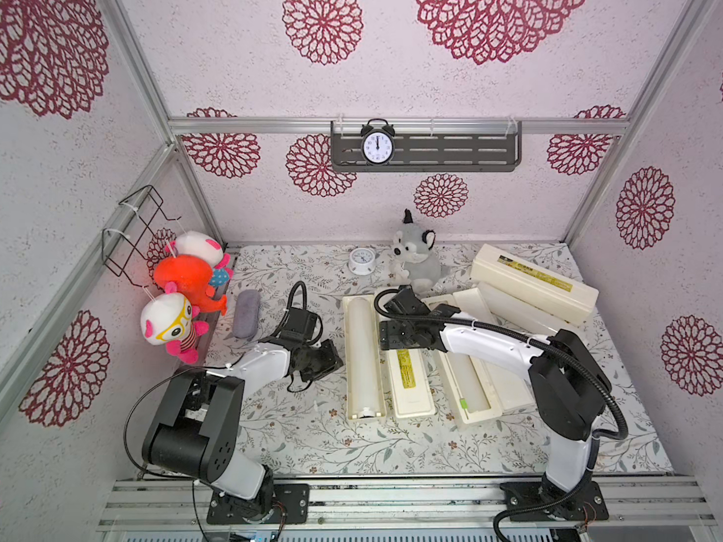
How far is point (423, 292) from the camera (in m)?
1.109
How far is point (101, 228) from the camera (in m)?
0.740
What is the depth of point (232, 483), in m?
0.562
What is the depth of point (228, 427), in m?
0.468
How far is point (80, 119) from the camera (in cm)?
68.6
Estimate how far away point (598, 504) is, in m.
0.750
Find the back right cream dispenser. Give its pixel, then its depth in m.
(575, 302), 0.987 m
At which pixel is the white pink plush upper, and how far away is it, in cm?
(197, 244), 96.0 cm
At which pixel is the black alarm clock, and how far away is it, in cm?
(377, 144), 91.7 cm
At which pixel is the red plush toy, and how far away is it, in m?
(191, 277), 0.899 m
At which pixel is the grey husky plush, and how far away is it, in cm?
(413, 247), 97.4 cm
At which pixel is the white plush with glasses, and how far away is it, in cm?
(168, 320), 81.6 cm
